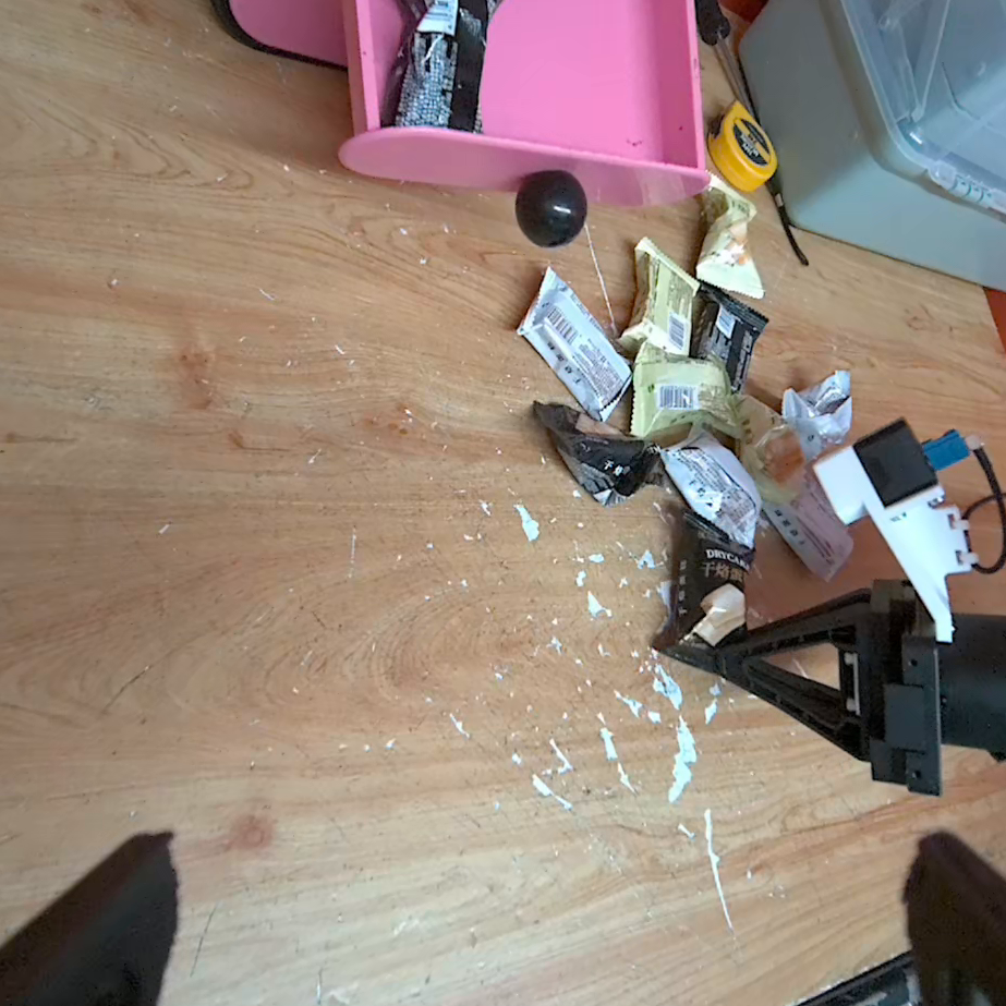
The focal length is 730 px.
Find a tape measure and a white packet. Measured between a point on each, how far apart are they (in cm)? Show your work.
Tape measure: at (742, 153), depth: about 56.9 cm
White packet: at (560, 329), depth: about 40.9 cm
Gap across the image: about 21.2 cm
Depth gap = 56.9 - 40.9 = 16.0 cm
Total distance = sqrt(gap across the image^2 + depth gap^2) = sqrt(21.2^2 + 16.0^2) = 26.6 cm
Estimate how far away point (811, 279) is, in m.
0.60
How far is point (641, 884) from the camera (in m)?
0.33
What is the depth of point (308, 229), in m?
0.35
